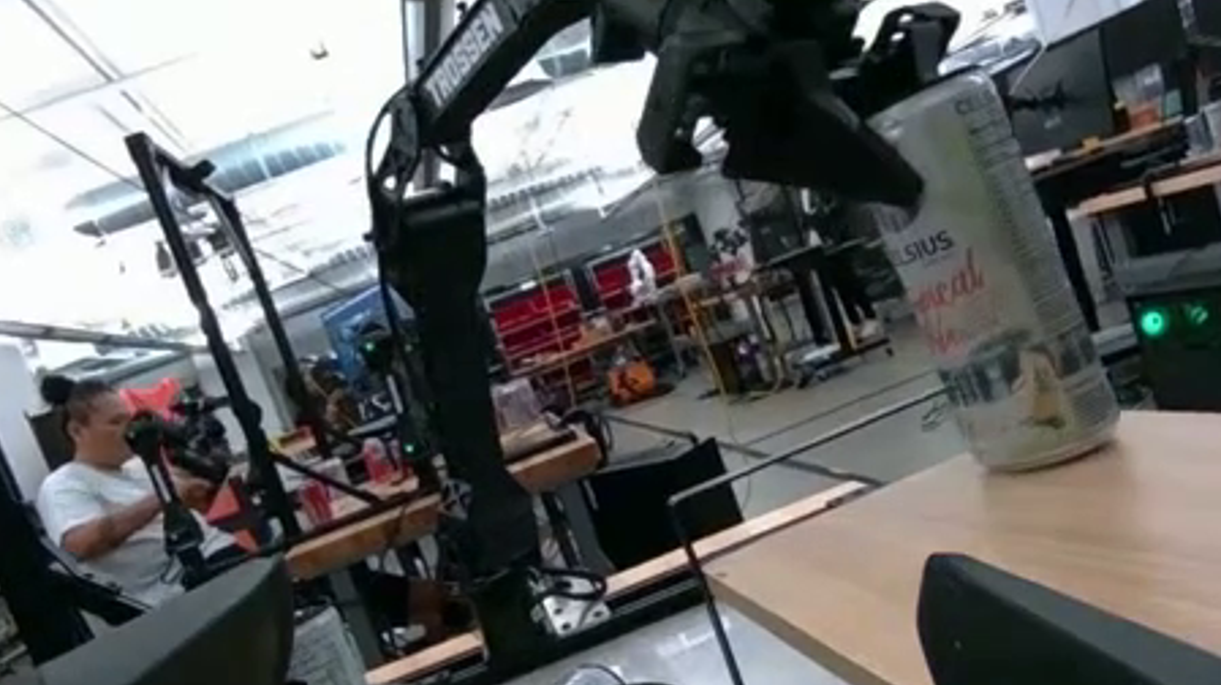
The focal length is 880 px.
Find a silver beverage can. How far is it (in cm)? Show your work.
Pixel: (993, 267)
Edges: (913, 96), (1053, 462)
Size in pixels = √((1053 − 913)² + (462 − 96)²) = 392 px
Physical size ≈ 15.7 cm
Distance = focal length × physical size / size in pixels = 880 × 15.7 / 392 = 35.2 cm
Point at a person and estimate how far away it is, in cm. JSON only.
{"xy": [101, 496], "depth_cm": 240.9}
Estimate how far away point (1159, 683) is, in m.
0.07
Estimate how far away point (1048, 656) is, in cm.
8.4
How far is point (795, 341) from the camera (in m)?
5.06
